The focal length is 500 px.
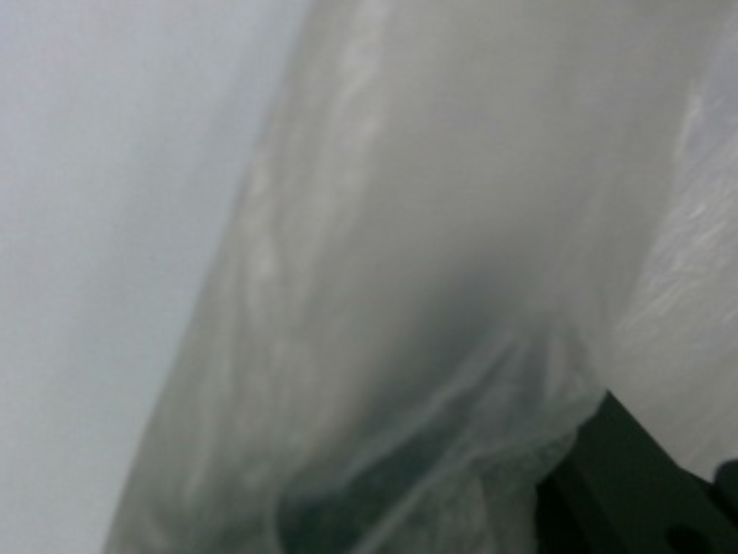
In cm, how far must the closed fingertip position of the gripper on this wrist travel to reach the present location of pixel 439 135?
2.9

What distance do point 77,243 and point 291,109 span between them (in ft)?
0.21

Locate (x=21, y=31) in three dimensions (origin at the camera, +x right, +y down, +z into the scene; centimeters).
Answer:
(-8.7, -6.2, 13.3)

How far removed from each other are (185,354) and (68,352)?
26 millimetres

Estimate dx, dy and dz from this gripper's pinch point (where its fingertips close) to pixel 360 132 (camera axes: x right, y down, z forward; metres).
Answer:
(-0.016, -0.026, 0.001)

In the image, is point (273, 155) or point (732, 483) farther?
point (273, 155)

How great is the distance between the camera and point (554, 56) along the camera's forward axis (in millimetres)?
110

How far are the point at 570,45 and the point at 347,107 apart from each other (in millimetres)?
53

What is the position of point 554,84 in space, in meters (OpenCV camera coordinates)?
(0.043, -0.044, 0.111)

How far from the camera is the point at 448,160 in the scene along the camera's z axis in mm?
115

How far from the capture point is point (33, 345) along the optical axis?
0.14 metres

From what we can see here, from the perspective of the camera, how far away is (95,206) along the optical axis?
128 mm

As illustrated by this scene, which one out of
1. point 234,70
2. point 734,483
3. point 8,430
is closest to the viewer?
point 734,483

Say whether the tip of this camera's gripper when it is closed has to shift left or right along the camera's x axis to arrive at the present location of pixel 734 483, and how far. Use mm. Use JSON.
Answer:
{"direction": "right", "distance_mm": 27}

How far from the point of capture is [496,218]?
4.62 inches

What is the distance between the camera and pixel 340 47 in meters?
0.10

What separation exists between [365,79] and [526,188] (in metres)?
0.04

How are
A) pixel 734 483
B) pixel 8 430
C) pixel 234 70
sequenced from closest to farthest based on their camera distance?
pixel 734 483, pixel 234 70, pixel 8 430

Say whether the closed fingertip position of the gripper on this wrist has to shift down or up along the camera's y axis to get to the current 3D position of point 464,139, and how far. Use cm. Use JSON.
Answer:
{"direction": "up", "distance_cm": 2.7}

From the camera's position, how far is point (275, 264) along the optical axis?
0.11m

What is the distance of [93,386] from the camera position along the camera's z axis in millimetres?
116

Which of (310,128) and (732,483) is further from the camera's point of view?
(310,128)

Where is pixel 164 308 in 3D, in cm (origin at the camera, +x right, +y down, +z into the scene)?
(-4.4, 0.7, 11.2)

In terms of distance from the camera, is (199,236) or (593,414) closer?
(593,414)

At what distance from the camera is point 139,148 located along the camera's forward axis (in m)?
0.12

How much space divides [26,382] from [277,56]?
10.9cm

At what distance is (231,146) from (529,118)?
0.218 ft
